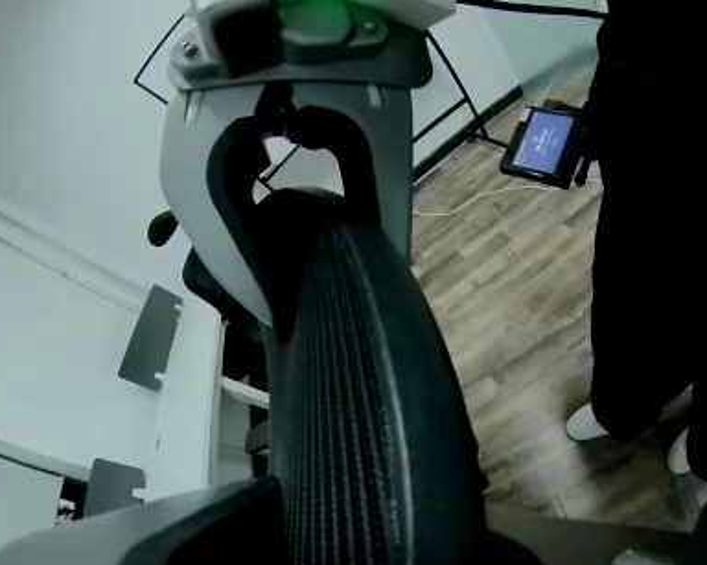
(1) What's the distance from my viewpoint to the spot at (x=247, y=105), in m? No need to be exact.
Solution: Approx. 0.10 m.
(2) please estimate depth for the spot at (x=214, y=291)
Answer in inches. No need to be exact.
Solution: Approx. 46 in.
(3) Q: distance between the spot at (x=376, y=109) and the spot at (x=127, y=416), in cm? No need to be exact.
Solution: Approx. 168 cm.
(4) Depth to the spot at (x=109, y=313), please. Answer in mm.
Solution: Approx. 1403 mm.
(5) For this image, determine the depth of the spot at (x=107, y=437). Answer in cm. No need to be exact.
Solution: Approx. 90 cm.
